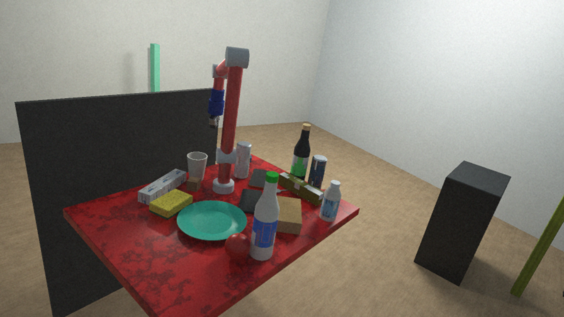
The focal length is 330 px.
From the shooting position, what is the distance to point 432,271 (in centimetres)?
189.1

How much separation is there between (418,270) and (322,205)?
1.189 m

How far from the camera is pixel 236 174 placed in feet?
3.955

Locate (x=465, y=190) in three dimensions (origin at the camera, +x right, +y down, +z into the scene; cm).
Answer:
(93.8, 16.2, 168.3)

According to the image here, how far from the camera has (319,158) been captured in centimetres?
115.2

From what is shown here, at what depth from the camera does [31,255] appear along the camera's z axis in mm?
1577

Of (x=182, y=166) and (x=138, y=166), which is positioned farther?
(x=182, y=166)

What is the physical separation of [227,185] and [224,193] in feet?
0.091

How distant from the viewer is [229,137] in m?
1.017

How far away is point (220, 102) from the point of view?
1.334 m

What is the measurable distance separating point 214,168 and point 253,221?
1.669 ft

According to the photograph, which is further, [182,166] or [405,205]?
[405,205]

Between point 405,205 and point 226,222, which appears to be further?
point 405,205

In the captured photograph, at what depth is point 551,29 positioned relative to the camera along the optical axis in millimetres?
2219

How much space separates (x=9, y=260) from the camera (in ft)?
5.006

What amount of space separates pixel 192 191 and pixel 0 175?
73.75 inches

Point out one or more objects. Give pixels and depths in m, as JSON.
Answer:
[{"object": "box", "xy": [301, 188], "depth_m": 1.148}, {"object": "block", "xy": [193, 183], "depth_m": 1.076}, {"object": "sponge", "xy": [170, 204], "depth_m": 0.946}, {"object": "bottle", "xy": [265, 219], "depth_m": 0.783}]

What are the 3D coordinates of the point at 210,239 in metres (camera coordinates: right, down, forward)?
(-0.185, 0.211, 0.852)
